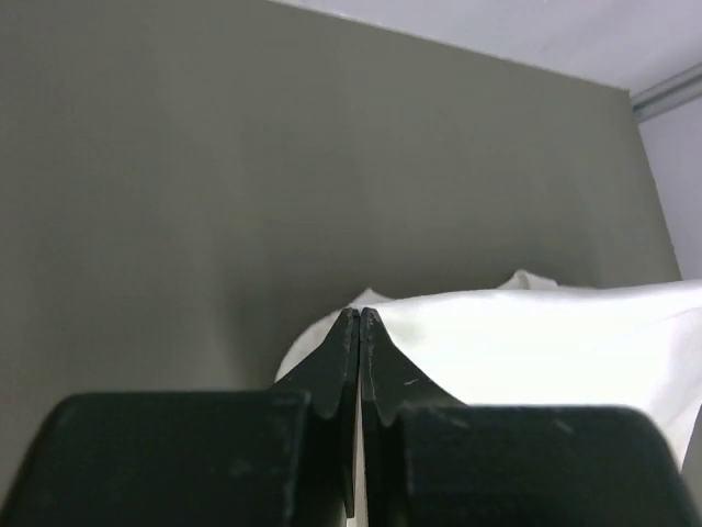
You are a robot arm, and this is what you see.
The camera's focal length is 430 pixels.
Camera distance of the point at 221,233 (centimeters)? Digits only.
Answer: 21.6
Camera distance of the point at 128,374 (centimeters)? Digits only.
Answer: 18.3
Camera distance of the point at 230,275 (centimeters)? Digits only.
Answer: 21.5
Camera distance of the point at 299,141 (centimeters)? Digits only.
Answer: 25.2
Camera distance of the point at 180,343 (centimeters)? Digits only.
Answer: 19.6
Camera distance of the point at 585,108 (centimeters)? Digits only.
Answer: 45.0
